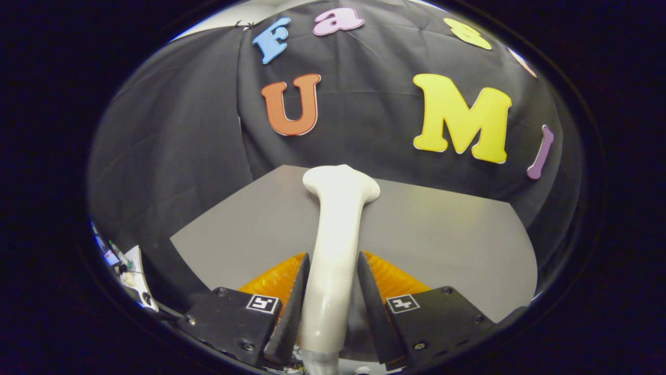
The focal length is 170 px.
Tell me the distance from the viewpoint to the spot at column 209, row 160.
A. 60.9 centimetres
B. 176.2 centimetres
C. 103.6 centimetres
A
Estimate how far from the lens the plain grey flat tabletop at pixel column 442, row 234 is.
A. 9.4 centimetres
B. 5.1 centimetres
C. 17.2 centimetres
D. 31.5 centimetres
C
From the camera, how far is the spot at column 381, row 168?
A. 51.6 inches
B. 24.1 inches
B
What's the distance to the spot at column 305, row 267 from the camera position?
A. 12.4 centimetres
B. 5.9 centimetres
A
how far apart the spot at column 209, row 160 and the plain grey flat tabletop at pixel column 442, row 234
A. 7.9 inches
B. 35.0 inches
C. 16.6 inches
B
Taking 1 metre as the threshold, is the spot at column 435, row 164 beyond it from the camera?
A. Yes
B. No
B
